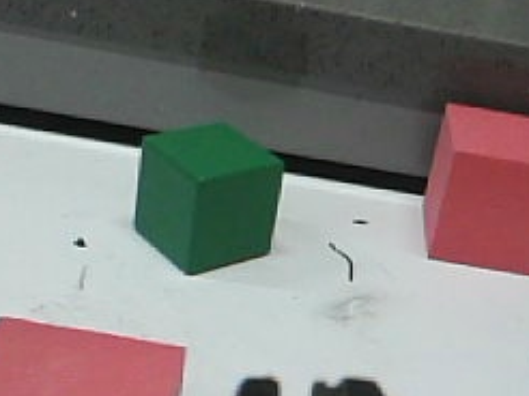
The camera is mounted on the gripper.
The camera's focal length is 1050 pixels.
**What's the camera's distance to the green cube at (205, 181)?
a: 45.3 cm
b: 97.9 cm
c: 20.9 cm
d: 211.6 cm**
a

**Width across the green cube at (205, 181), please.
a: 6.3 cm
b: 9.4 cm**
a

